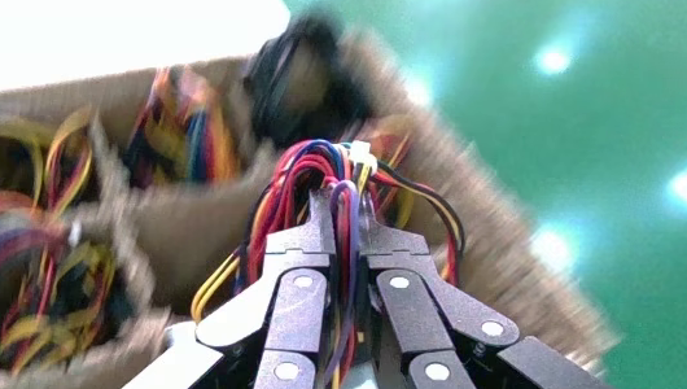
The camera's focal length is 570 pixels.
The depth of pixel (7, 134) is 30 centimeters.
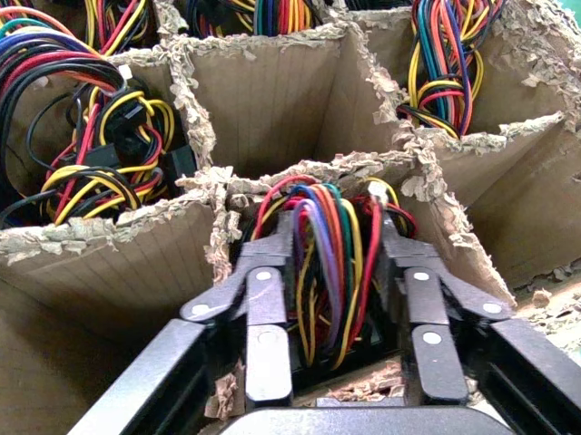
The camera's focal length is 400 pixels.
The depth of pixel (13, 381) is 14 centimeters.
